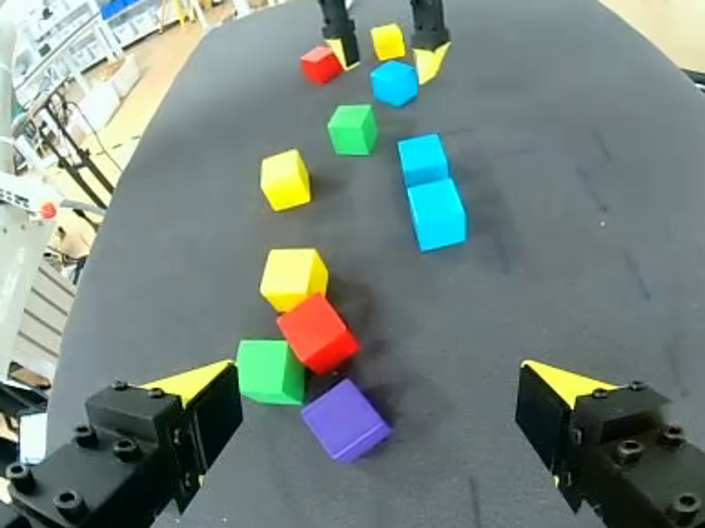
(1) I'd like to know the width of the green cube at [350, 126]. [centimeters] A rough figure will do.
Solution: 4 cm
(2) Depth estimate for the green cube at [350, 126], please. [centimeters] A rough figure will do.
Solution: 29 cm
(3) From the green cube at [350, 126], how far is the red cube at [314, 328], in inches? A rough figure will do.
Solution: 7 in
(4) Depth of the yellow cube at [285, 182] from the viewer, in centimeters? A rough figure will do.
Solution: 27 cm
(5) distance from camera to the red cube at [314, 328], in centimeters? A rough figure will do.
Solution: 19 cm
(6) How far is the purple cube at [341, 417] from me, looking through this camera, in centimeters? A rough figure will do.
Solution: 16 cm
